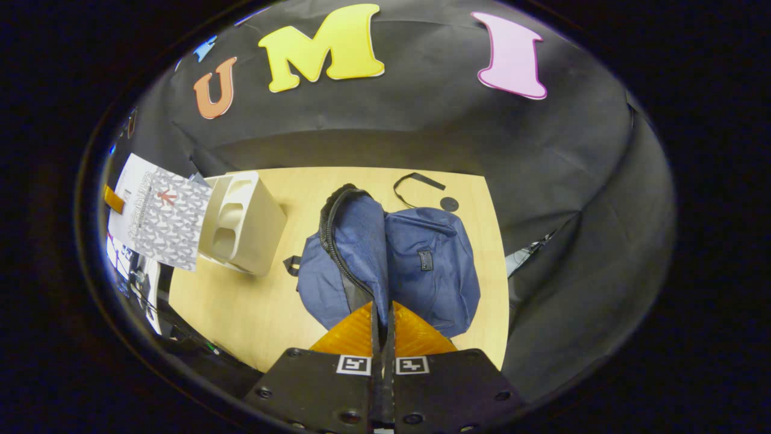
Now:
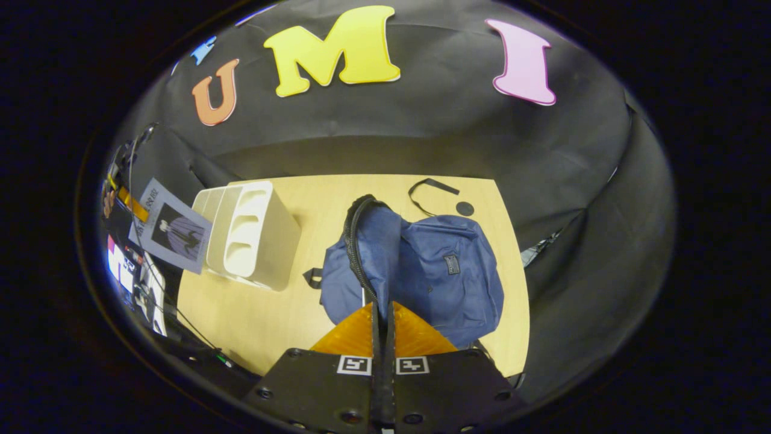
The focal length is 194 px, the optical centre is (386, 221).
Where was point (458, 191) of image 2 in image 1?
[444, 187]
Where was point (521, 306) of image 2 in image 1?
[500, 308]
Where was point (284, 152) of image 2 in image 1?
[276, 144]
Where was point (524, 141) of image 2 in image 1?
[514, 137]
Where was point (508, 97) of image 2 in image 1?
[495, 91]
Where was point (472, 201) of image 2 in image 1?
[458, 196]
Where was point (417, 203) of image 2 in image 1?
[400, 196]
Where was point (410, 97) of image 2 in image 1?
[395, 91]
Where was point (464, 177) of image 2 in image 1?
[452, 173]
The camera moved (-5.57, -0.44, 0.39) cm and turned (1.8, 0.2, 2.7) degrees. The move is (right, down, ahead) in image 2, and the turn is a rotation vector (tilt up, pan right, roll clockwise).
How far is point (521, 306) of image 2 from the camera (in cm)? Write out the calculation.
In image 1: (500, 308)
Lens distortion: too large to triangulate
Depth by eye ≈ 35.7 cm
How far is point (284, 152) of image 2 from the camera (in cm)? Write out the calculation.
In image 1: (276, 144)
Lens distortion: too large to triangulate
Depth by eye ≈ 55.9 cm
